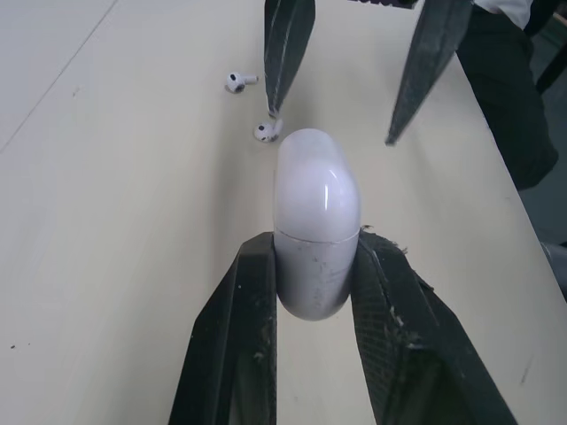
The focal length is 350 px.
- Need depth of the point at <367, 372> from the camera. In millimeters, please. A rough figure will do.
- 73 mm
- What's the z-distance of the point at <337, 212> from the camera (millimeters)? A rough figure will do.
- 75 mm
- The point at <543, 257> closer than 100 mm to the lens?
- no
- I want to know how far the point at <306, 202> is from the camera. In millimeters, please. A rough figure will do.
- 75 mm
- How far is the point at <363, 354> from where the picture was taken (millimeters)? A rough figure will do.
- 74 mm
- From where the camera sits, does the point at <514, 195> lie nearer than the point at <244, 165>?
- no
- Estimate, in the real 3D scene, the distance from the point at <306, 202> to the point at <367, 372>. In millimeters, please. A rough figure will do.
- 38 mm
- Can you estimate how far the point at <363, 354> is from the point at <543, 257> (millimeters)? A rough figure will do.
- 235 mm
